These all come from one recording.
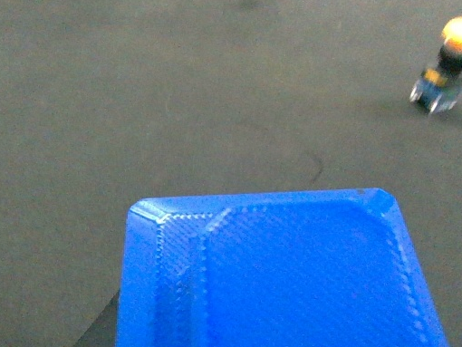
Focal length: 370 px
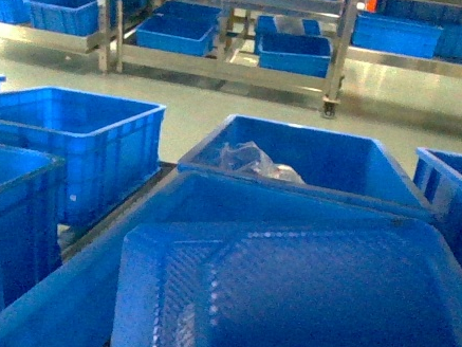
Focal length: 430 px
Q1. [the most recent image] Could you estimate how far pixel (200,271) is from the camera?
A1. 0.120 meters

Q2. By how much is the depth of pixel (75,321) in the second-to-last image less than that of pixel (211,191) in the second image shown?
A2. 0.342 meters

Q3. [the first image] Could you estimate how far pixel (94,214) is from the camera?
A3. 0.292 meters

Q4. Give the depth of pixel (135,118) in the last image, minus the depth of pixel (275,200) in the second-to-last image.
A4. 0.789 meters

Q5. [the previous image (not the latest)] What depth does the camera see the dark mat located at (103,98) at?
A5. 0.399 meters

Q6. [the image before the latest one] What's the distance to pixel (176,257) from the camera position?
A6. 0.067 meters

